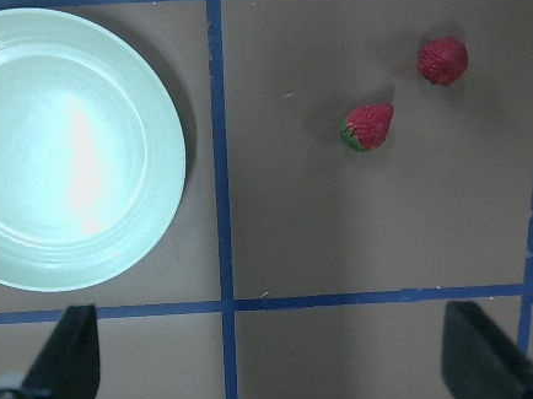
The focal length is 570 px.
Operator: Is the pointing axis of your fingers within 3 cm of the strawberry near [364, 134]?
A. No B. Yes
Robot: A. No
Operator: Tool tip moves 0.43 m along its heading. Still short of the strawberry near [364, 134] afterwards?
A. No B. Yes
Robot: A. No
